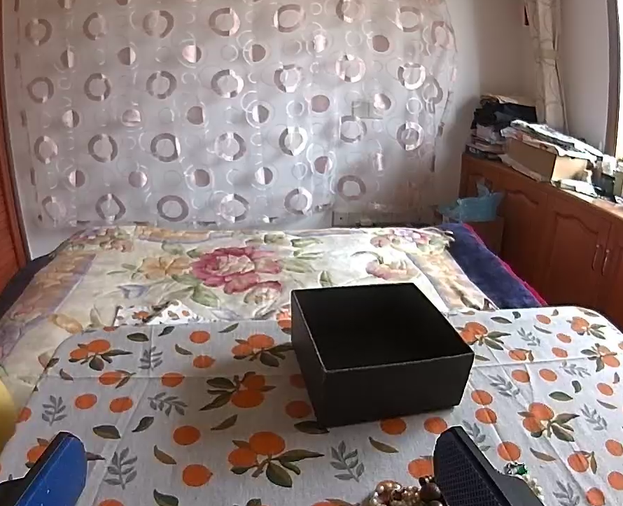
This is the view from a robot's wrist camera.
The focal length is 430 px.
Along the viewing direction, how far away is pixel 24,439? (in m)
0.268 m.
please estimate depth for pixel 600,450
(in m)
0.284 m.
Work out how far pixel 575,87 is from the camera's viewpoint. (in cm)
183.0 cm.
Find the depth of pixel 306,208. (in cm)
230.5 cm.
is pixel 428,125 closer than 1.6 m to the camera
No.
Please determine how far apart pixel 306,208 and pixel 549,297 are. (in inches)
51.3 in.
